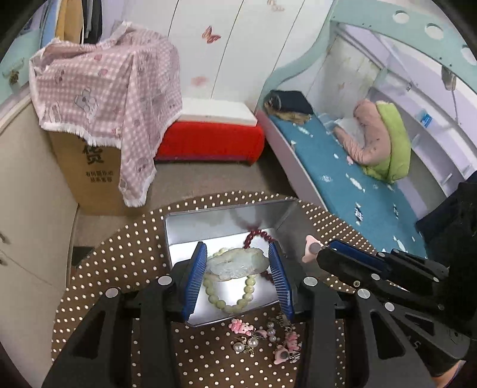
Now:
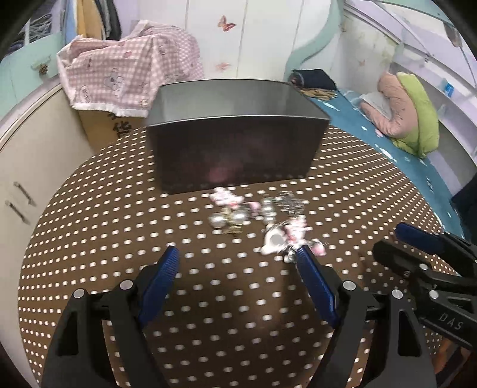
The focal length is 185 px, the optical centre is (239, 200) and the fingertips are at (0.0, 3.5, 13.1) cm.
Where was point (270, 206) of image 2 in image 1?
[273, 328]
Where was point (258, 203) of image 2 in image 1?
[266, 331]
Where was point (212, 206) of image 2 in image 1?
[230, 333]
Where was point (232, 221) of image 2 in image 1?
[249, 346]
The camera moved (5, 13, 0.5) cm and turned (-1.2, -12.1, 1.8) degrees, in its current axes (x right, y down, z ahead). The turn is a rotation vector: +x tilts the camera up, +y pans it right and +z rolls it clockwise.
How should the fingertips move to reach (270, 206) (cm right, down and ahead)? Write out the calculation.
Match in image 1: (273, 328)
Lens distortion: too large to triangulate
Depth by eye ≈ 14.7 cm
Right of the camera = (x − centre x) × depth ÷ focal length = (270 − 239) × 14.7 ÷ 185 = 2.5 cm
Down from the camera = (y − centre y) × depth ÷ focal length = (206 − 200) × 14.7 ÷ 185 = 0.5 cm
From the fingertips = (right, down, depth) − fingertips = (2.5, 0.5, 14.7) − (0.0, 3.5, 13.1) = (2.5, -3.0, 1.6) cm
Between the fingers? no
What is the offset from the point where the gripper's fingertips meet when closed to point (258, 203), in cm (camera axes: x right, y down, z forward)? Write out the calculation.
Match in image 1: (266, 331)
Lens distortion: too large to triangulate
Depth by eye ≈ 14.4 cm
Right of the camera = (x − centre x) × depth ÷ focal length = (258 − 239) × 14.4 ÷ 185 = 1.5 cm
Down from the camera = (y − centre y) × depth ÷ focal length = (203 − 200) × 14.4 ÷ 185 = 0.2 cm
From the fingertips = (right, down, depth) − fingertips = (1.5, 0.2, 14.4) − (0.0, 3.5, 13.1) = (1.5, -3.3, 1.3) cm
Between the fingers? no
